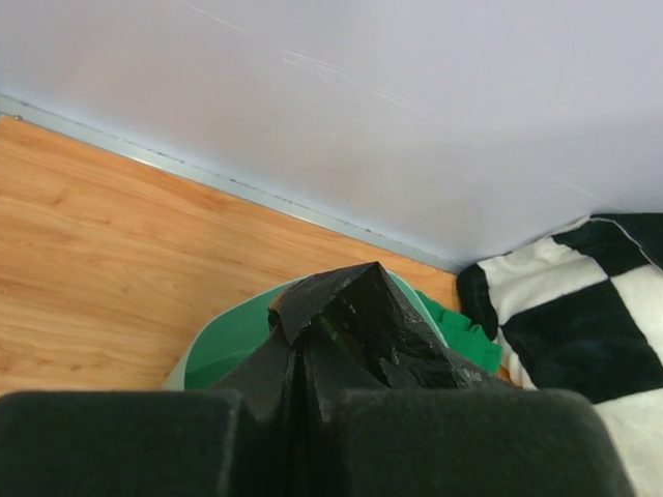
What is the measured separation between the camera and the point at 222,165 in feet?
1.98

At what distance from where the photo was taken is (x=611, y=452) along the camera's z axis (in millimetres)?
33

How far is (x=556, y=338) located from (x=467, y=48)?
1.387 ft

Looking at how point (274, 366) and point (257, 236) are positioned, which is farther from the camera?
point (257, 236)

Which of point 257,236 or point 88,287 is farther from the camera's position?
point 257,236

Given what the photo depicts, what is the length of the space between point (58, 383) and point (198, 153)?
321 mm

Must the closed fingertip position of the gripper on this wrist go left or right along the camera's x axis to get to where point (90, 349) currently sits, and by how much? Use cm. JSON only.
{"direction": "left", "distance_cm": 25.2}

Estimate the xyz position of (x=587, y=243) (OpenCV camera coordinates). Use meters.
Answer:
(0.355, -0.006, 0.642)

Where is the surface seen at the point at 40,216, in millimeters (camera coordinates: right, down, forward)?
(-334, -36, 490)

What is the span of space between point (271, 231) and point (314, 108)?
195 mm

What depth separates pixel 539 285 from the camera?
0.67m

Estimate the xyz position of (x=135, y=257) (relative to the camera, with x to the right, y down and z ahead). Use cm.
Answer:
(-23.8, 1.1, 52.5)

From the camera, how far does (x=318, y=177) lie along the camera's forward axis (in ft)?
2.00

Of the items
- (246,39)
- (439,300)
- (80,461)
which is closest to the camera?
(80,461)

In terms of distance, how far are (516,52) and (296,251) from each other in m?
0.36

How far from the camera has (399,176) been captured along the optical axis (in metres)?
0.59

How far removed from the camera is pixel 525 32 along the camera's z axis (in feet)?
1.31

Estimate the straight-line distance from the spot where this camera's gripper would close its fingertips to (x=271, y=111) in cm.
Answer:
40.5

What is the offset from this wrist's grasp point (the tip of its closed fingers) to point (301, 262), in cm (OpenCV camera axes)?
(-3.2, 0.0, 48.3)

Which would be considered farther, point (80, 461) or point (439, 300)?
point (439, 300)

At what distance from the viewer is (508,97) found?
18.34 inches

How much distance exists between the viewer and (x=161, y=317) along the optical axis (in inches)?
20.28

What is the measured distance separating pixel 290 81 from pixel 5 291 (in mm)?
375

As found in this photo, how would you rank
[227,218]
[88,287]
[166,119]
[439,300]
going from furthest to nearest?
[439,300]
[227,218]
[166,119]
[88,287]

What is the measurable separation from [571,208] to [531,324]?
0.562ft

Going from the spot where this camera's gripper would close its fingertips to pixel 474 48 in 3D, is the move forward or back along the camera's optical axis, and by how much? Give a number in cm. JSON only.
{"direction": "forward", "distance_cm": 26.8}

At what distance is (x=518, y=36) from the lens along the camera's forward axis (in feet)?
1.32
